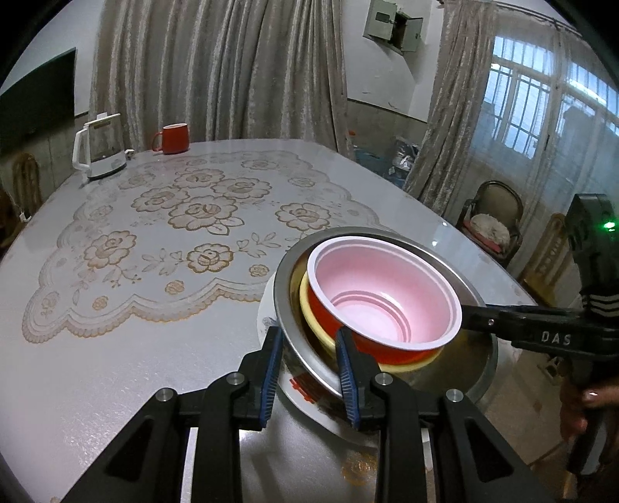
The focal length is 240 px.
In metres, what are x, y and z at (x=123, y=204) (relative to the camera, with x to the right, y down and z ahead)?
(-0.340, -0.121, 0.330)

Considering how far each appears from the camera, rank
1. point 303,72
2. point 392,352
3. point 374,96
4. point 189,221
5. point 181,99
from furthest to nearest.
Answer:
point 374,96, point 303,72, point 181,99, point 189,221, point 392,352

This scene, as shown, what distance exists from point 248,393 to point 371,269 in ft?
0.497

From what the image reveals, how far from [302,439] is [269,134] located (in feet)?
6.612

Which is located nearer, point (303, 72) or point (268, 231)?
point (268, 231)

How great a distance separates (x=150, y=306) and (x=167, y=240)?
0.373 ft

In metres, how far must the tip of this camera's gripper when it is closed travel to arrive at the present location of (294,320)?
0.010

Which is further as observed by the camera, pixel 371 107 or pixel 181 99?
pixel 371 107

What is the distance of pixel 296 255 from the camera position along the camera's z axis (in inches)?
6.68

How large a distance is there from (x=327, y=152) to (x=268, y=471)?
0.824m

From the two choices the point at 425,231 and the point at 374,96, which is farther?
the point at 374,96

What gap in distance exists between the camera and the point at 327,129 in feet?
5.361

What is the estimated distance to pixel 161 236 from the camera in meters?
0.276

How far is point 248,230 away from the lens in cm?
31.4

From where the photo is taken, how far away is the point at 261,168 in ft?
1.685

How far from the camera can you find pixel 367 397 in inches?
2.81

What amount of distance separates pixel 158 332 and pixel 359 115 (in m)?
2.625

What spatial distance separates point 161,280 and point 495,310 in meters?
0.309

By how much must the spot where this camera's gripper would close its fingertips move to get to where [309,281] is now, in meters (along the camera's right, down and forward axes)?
(0.001, -0.028, 0.011)

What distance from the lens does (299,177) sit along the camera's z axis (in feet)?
1.643

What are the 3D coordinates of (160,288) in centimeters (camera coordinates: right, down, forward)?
(-15.2, 1.9, 21.3)

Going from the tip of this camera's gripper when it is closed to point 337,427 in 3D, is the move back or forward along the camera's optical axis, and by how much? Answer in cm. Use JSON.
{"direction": "back", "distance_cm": 2.0}

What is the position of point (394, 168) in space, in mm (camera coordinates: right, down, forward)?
(1004, -1172, 2429)

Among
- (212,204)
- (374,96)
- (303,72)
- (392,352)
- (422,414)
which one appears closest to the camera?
(422,414)

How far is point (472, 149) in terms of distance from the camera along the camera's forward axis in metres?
1.697

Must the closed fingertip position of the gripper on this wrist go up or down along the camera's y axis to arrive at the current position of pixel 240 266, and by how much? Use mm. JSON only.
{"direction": "up", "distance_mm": 39}

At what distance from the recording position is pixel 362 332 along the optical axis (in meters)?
0.114
